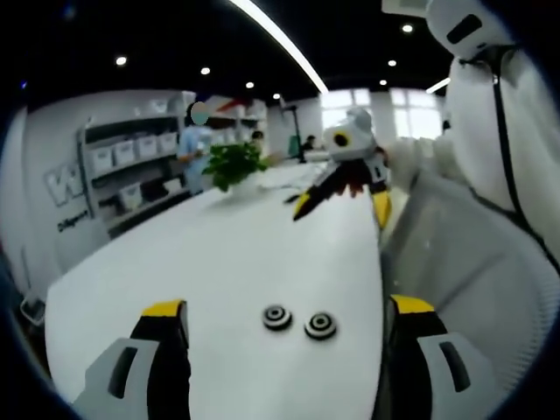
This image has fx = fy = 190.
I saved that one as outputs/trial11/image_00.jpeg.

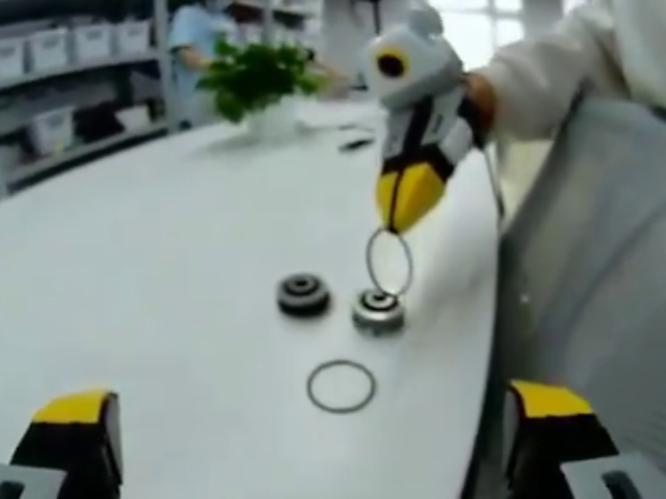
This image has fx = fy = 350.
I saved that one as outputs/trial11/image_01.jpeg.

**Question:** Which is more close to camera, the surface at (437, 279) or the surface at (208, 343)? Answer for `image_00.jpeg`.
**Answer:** the surface at (437, 279)

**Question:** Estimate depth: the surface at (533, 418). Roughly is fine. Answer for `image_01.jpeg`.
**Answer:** 0.08 metres

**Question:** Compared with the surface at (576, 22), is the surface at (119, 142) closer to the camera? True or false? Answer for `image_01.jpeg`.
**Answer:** false

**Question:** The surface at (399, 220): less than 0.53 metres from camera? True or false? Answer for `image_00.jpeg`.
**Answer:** true

